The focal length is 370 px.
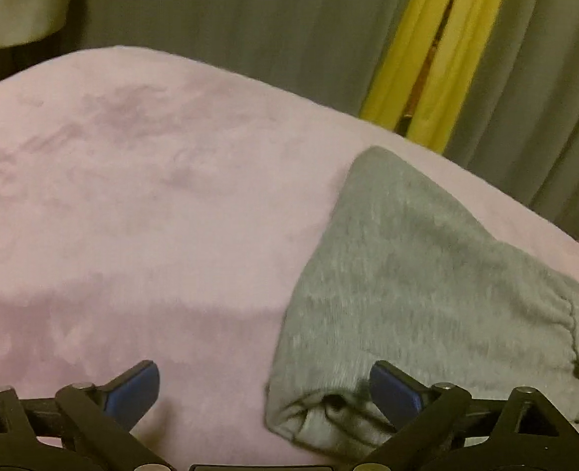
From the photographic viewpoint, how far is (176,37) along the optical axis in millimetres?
1161

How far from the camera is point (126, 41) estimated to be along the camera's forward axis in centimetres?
120.5

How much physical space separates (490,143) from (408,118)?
0.33m

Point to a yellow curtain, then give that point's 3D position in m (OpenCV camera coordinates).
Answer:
[466, 49], at (0.554, -0.599, 0.962)

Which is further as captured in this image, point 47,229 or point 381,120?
point 381,120

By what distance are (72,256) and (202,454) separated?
6.89 inches

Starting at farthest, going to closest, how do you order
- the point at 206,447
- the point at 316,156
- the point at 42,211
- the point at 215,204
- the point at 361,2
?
the point at 361,2 → the point at 316,156 → the point at 215,204 → the point at 42,211 → the point at 206,447

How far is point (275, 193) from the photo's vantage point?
37.4 centimetres

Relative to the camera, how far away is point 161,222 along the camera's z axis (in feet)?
0.98

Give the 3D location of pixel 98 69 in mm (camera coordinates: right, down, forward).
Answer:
(-299, -282, 501)

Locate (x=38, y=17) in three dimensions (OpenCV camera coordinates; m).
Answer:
(-0.874, -0.841, 0.939)

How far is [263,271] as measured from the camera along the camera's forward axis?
0.971ft

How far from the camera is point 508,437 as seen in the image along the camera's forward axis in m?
0.06

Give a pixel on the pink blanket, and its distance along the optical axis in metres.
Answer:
(86, 225), 0.273 metres

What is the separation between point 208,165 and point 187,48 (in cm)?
104.4

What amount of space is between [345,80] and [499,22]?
1.894 ft

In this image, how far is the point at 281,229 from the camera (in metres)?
0.34

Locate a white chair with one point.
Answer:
(21, 10)

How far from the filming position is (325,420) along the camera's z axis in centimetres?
19.6

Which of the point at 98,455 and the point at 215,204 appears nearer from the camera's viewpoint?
the point at 98,455
